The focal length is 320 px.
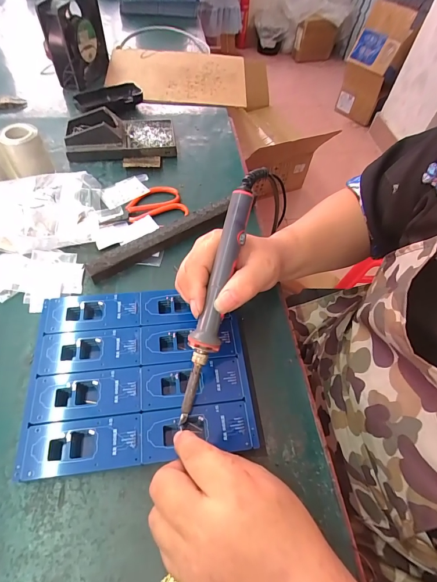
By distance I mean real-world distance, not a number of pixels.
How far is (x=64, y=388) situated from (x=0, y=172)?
0.320m

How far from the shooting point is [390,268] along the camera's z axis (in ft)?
1.048

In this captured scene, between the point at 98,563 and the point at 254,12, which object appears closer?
the point at 98,563

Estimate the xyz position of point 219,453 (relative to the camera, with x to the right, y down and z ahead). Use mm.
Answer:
(1, 109, 216)

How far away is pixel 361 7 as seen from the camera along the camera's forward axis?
81.35 inches

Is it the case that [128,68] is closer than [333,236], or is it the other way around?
[333,236]

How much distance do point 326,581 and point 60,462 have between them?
7.96 inches

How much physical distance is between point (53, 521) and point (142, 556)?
74 mm

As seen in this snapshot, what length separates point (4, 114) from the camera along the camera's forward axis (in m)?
0.526

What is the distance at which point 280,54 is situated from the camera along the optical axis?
7.171 feet

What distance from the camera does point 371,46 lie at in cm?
164.8

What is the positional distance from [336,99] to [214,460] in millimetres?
2239

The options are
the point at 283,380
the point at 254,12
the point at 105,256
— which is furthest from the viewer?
the point at 254,12

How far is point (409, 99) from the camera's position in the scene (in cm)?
159.7

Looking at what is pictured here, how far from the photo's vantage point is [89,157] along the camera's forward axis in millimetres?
476

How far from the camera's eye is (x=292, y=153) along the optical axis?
1.360 metres

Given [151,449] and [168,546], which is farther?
[151,449]

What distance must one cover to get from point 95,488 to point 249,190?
27.6cm

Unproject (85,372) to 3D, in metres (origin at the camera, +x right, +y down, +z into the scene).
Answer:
(-0.121, 0.074, 0.293)

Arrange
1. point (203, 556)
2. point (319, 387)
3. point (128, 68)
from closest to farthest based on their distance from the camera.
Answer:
point (203, 556) < point (319, 387) < point (128, 68)

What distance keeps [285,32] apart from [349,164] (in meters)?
1.047

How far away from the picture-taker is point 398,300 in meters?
0.255

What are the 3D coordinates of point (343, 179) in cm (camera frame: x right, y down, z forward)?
(78.9, -70.1, 203.1)
